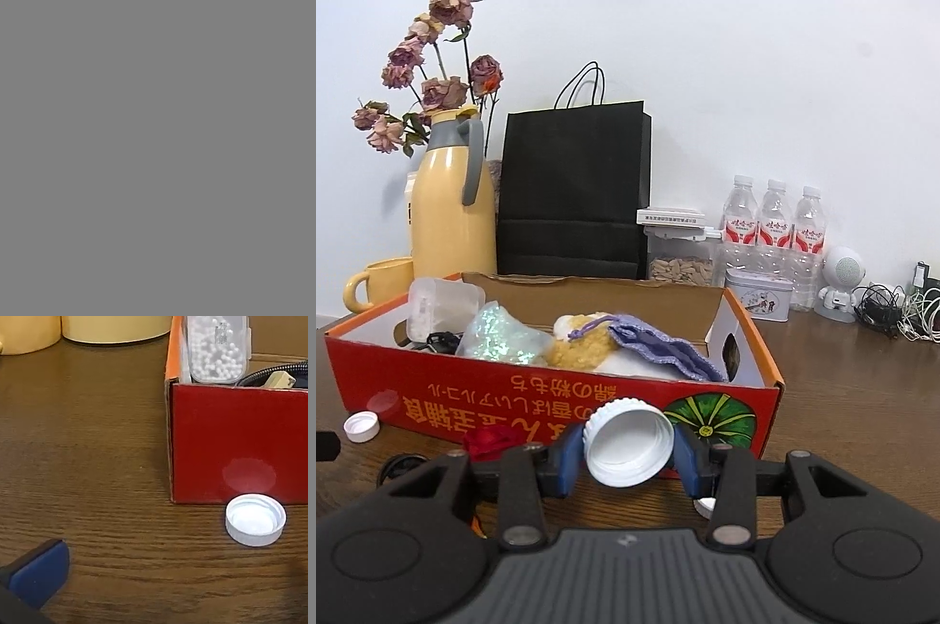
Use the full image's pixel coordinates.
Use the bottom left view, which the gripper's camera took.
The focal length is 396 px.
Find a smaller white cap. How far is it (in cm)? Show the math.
Pixel: (255, 518)
Opposite edges: (224, 520), (286, 520)
Apparent size = 286 - 224 = 62 px
True size ≈ 3.1 cm
Depth = focal length × true size / apparent size = 396 × 3.1 / 62 = 19.8 cm
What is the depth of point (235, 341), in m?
0.270
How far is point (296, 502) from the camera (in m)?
0.212
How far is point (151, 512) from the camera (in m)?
0.208
